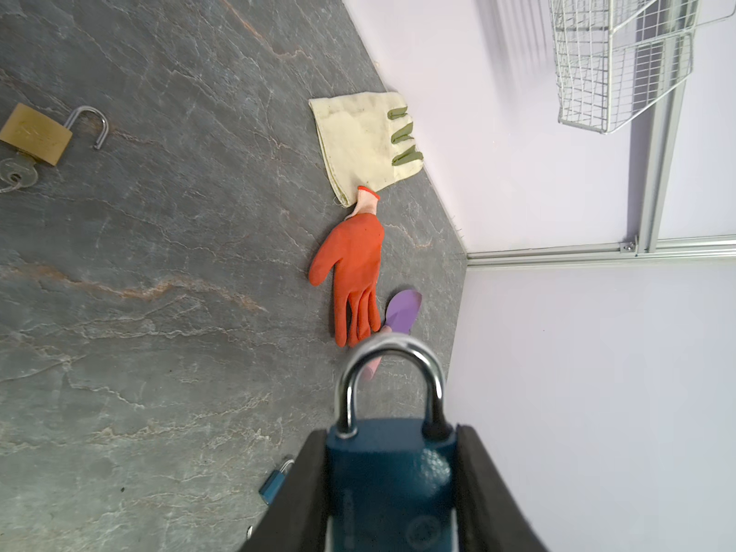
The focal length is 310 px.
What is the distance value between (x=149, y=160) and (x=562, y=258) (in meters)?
0.822

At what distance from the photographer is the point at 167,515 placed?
25.6 centimetres

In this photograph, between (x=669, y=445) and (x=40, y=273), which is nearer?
(x=40, y=273)

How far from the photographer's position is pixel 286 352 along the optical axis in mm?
349

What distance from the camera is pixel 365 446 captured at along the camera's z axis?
0.084m

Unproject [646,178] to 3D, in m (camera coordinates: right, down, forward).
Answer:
(0.483, -0.158, 0.508)

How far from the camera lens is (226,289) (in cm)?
29.6

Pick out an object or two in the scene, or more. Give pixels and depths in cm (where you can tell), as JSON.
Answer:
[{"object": "small lock", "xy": [274, 482]}, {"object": "padlock", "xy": [386, 482], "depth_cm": 8.2}, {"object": "brass lock", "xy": [35, 134], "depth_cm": 19.6}, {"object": "steel shackle", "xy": [392, 377]}, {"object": "ringed key", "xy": [16, 174]}, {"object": "purple trowel", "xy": [403, 311], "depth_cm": 53.4}]

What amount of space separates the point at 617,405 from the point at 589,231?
0.351 m

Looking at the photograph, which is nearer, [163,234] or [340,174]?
[163,234]

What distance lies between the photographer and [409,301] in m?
0.544

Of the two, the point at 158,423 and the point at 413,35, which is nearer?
the point at 158,423

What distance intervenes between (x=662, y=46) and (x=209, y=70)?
0.526m

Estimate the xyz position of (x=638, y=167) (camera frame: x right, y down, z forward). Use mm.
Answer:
(489, -184, 530)

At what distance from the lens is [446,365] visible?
2.321ft

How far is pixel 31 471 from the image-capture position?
199 millimetres

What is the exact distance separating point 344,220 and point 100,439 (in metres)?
0.305

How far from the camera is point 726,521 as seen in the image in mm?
441
